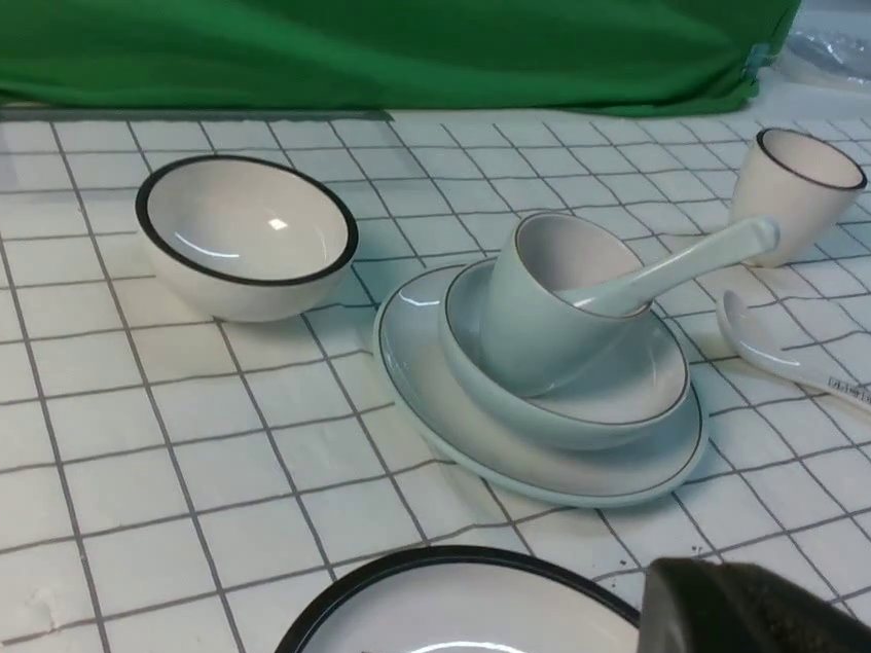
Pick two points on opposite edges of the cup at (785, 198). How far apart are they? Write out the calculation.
Real span ≈ 6.9 cm
Edges: (744, 163), (823, 231)
Span in the image = √((823 - 744)² + (231 - 163)²) = 104 px
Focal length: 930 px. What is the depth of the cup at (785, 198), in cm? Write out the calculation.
Distance from the camera = focal length × real span / span in the image = 930 × 6.9 / 104 = 61.7 cm
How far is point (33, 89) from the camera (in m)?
0.59
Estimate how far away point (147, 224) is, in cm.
45.0
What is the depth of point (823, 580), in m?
0.45
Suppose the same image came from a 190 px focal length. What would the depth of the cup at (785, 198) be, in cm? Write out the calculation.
Distance from the camera = focal length × real span / span in the image = 190 × 6.9 / 104 = 12.6 cm
